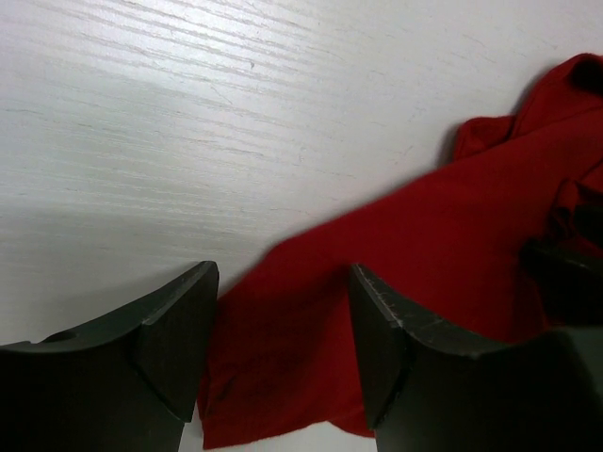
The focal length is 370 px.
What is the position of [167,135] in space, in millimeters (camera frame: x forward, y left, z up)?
(139, 48, 36)

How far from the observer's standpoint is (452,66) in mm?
181

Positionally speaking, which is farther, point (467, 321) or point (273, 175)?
point (467, 321)

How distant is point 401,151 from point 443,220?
4.5 centimetres

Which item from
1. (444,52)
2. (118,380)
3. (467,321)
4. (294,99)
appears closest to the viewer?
(118,380)

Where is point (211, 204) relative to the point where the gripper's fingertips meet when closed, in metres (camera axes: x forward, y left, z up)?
(0.001, 0.028, 0.027)

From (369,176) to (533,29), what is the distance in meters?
0.124

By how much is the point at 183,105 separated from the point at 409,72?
0.344 ft

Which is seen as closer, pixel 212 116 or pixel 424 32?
pixel 212 116

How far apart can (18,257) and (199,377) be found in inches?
3.00

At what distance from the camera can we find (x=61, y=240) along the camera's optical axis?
0.133 meters

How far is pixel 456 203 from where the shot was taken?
0.634 feet

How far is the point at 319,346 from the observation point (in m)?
0.178

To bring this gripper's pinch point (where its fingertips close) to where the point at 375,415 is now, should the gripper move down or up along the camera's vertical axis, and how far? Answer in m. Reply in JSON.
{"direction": "down", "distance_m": 0.033}

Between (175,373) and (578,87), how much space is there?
256 millimetres

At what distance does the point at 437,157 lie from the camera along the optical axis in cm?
18.9

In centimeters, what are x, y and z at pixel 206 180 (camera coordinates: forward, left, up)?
(14.8, 3.5, 2.0)

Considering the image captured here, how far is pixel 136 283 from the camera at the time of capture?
0.478 feet

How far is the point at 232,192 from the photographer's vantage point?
0.501 ft

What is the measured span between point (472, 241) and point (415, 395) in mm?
159

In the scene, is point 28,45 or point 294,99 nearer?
point 28,45

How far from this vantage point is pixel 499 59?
191 mm

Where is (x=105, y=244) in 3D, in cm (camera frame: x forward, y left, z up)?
(13.8, 7.1, -0.6)

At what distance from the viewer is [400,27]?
0.166m

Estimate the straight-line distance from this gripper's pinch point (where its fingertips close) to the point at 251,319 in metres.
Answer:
0.033

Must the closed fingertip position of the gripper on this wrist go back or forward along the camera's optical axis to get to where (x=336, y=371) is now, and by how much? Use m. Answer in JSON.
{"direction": "forward", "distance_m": 0.036}

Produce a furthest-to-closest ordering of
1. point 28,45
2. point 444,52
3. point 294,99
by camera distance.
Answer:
point 444,52 → point 294,99 → point 28,45
